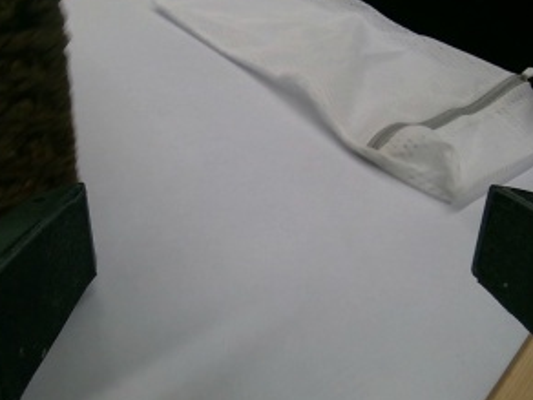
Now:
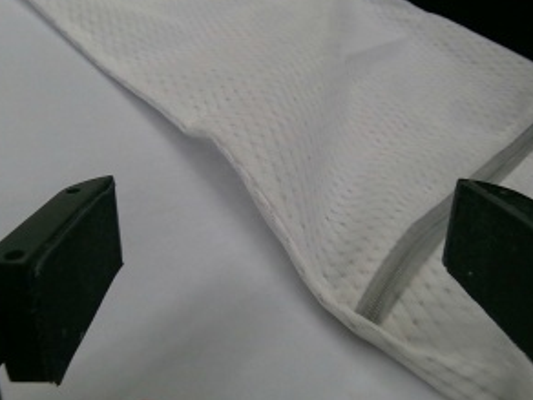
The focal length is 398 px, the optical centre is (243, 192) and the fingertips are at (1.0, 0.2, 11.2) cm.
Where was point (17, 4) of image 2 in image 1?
[166, 22]
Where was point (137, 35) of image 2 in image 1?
[238, 38]
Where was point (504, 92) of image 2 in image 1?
[467, 78]
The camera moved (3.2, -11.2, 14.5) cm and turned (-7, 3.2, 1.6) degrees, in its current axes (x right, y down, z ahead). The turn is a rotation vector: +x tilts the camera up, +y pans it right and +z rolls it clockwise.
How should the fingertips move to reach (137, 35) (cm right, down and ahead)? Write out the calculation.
Same point in image 1: (238, 38)
Lens distortion: small
With the camera's turn undone = (238, 38) rotated by (7, -3.2, -1.6) degrees = (209, -21)
Disparity in x = 209 − 137 = 72 px
Pixels from centre = 209 − 243 = -34 px
Depth = (focal length × move right − pixels from centre × move ahead) / disparity = (398 × 3.2 − (-34) × 14.5) / 72 = (1273.6 − (-493)) / 72 = 1766.6 / 72 = 24.5 cm
Right of the camera = (x − centre x) × depth / focal length = (137 − 243) × 24.5 / 398 = -6.5 cm
Down from the camera = (y − centre y) × depth / focal length = (35 − 192) × 24.5 / 398 = -9.7 cm
Offset = (right, down, depth) − fingertips = (-6.5, -9.7, 24.5) − (1.0, 0.2, 11.2) = (-7.5, -9.9, 13.3) cm
Would the fingertips close on that exact spot? no
